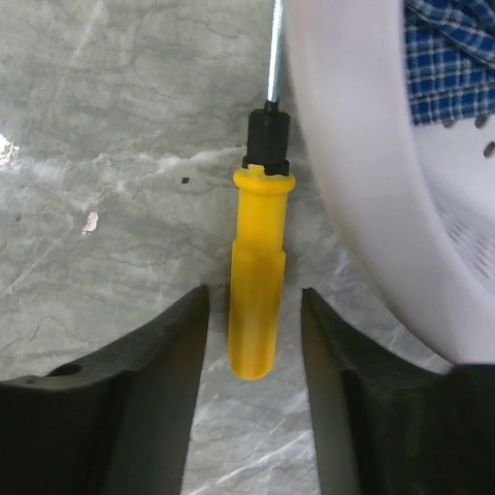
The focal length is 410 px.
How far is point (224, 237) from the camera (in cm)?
14.3
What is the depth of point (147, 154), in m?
0.126
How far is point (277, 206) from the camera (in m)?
0.125
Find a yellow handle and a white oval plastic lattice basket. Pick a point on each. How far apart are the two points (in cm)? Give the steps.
Yellow handle: at (257, 255), depth ≈ 13.0 cm
White oval plastic lattice basket: at (463, 216), depth ≈ 15.3 cm
Difference in the image plane ≈ 7.9 cm
Depth difference = 15.3 − 13.0 = 2.3 cm
Straight-line distance = √(difference in the image plane² + depth difference²) = √(7.9² + 2.3²) = 8.2 cm
